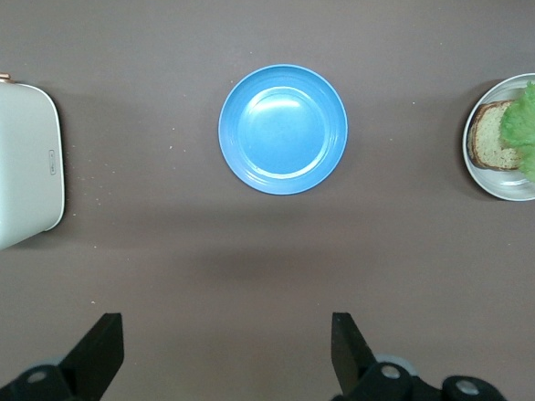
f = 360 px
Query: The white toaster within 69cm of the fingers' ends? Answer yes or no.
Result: yes
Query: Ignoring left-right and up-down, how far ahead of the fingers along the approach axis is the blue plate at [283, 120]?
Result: 41.0cm
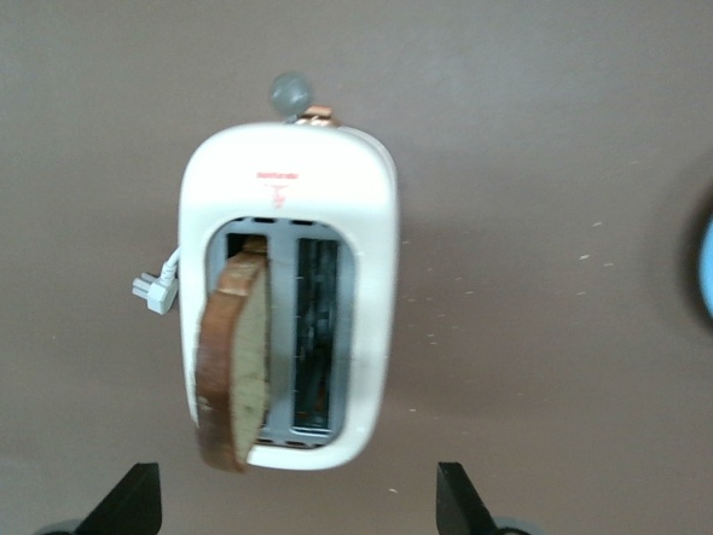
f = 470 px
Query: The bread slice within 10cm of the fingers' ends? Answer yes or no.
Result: yes
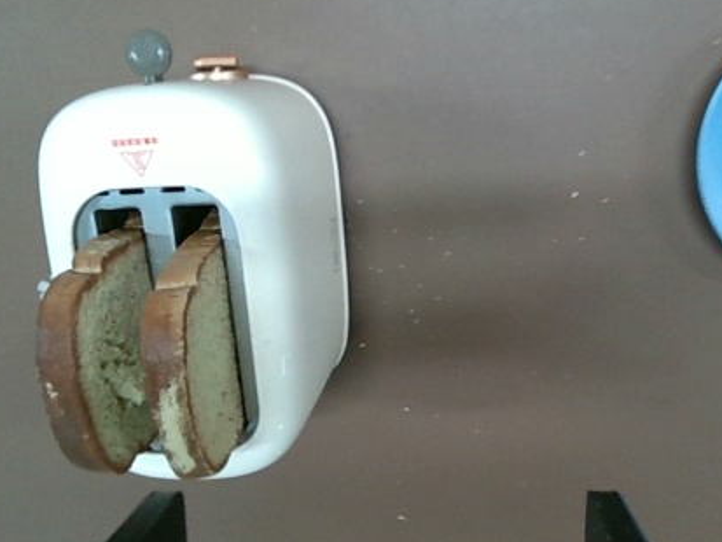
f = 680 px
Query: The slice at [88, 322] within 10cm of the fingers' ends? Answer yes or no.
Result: no
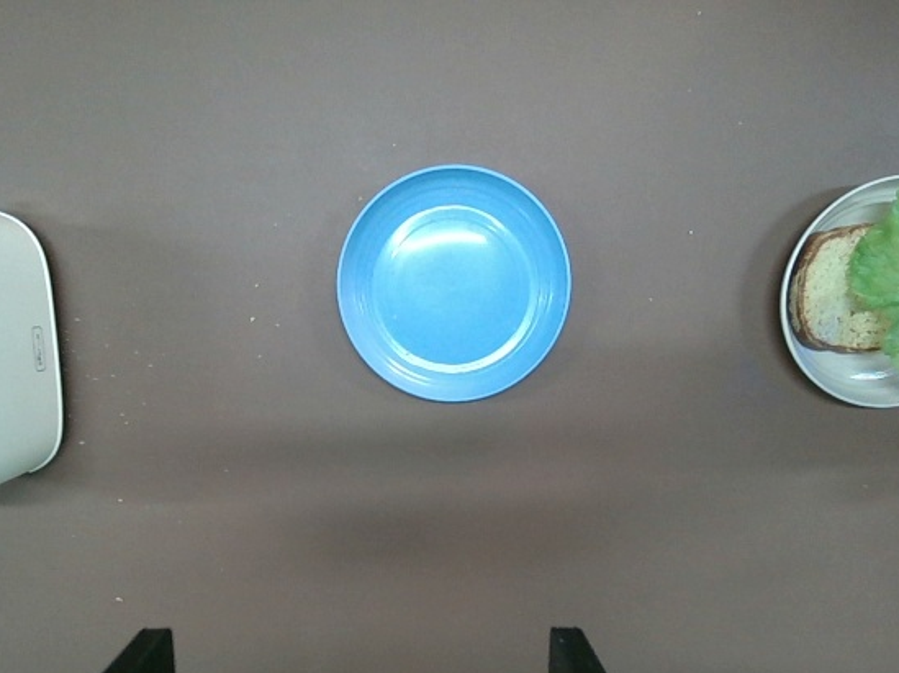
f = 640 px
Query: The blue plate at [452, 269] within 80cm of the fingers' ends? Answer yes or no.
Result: yes
